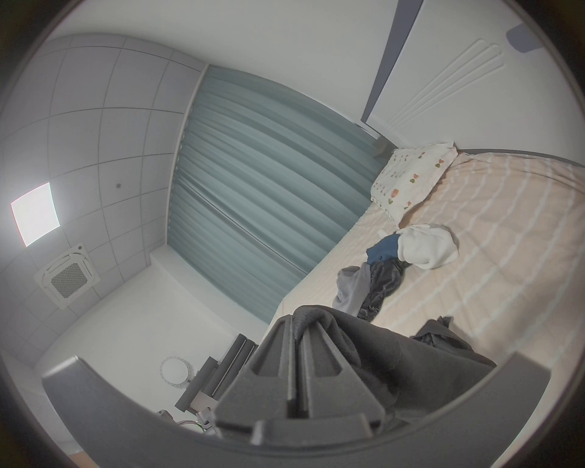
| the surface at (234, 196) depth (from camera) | 191.5 cm. |
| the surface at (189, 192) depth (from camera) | 213.7 cm. |
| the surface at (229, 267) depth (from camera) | 250.4 cm. |
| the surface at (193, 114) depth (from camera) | 160.6 cm. |
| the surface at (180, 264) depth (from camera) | 279.2 cm. |
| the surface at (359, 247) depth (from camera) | 91.9 cm. |
